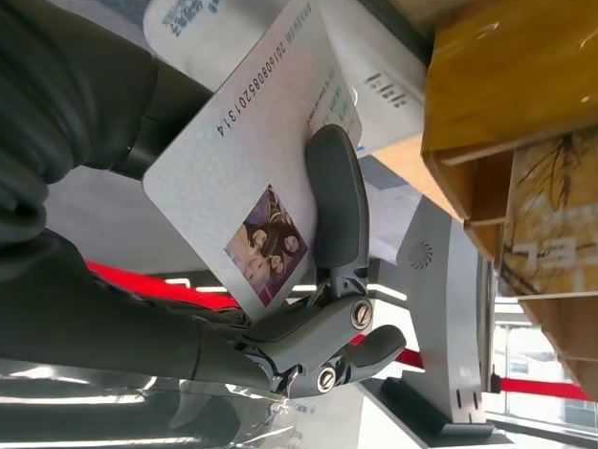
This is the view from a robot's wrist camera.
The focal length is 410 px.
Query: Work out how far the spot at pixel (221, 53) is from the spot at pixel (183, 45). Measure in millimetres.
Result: 17 mm
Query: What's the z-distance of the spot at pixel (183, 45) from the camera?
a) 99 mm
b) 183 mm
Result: b)
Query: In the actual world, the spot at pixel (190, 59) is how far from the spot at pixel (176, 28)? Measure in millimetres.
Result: 14 mm
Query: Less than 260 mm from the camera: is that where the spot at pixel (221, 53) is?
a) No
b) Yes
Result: b)
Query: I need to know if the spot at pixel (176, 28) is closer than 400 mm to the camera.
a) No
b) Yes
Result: b)
